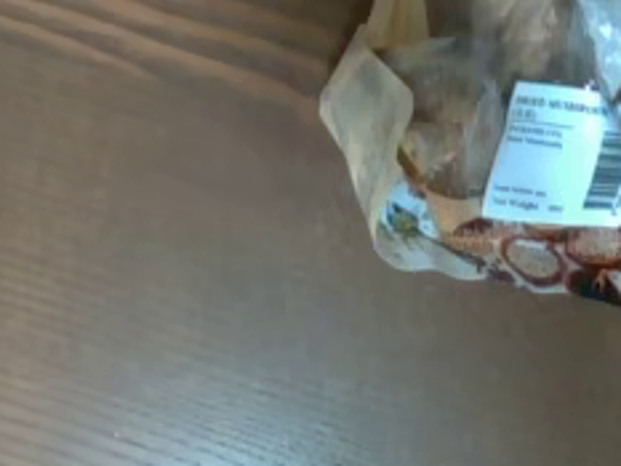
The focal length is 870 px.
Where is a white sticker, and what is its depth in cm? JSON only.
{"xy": [561, 185], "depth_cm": 25.8}
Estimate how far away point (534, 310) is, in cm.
28.7
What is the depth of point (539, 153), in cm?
25.3
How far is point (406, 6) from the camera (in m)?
0.262
